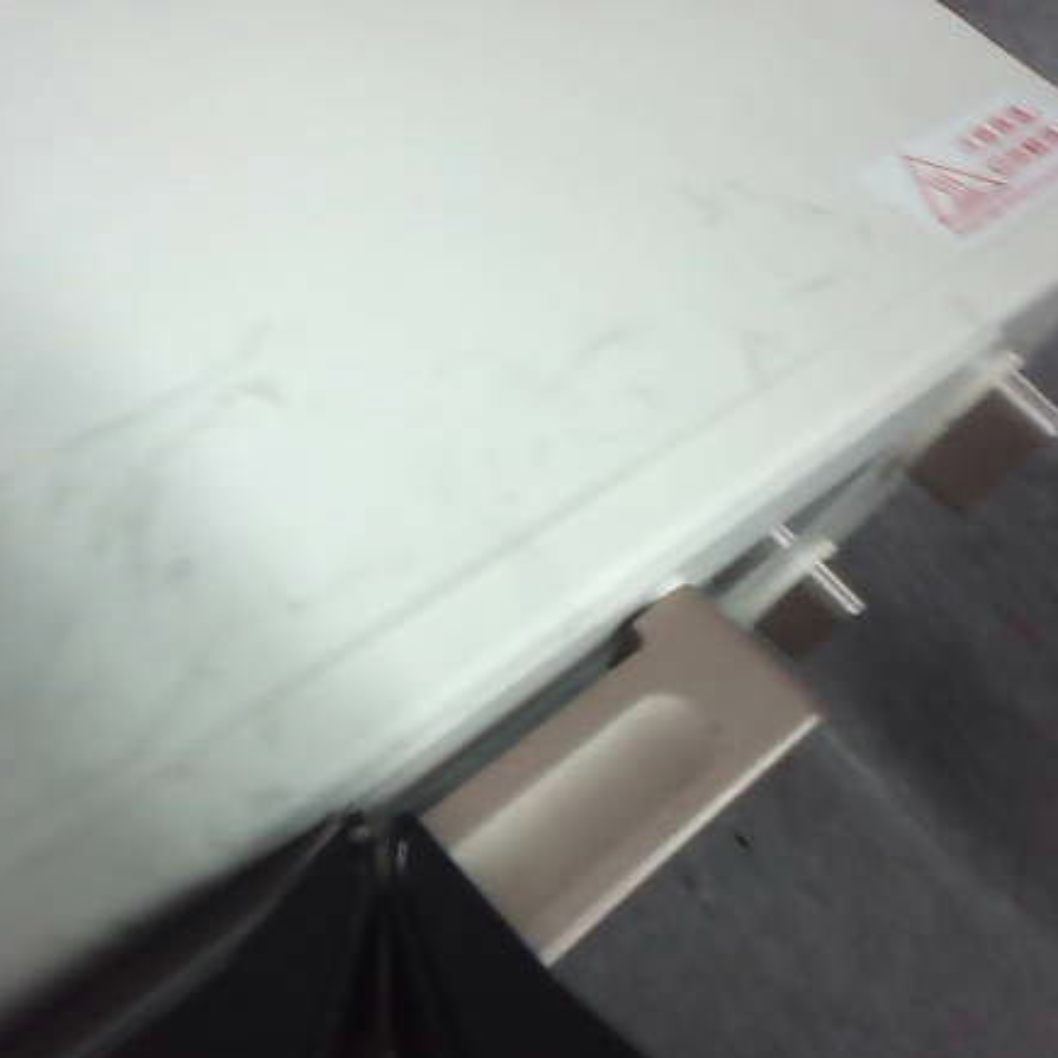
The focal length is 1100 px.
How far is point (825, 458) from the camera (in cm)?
16.2
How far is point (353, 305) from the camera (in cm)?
15.4
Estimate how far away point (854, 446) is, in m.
0.169
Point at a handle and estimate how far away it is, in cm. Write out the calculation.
Location: (636, 789)
Endpoints: (564, 706), (688, 843)
Apparent size = sqrt((688 - 564)^2 + (843 - 706)^2) = 185 px
True size ≈ 2.3 cm
Distance from the camera = focal length * true size / apparent size = 1100 * 2.3 / 185 = 13.7 cm
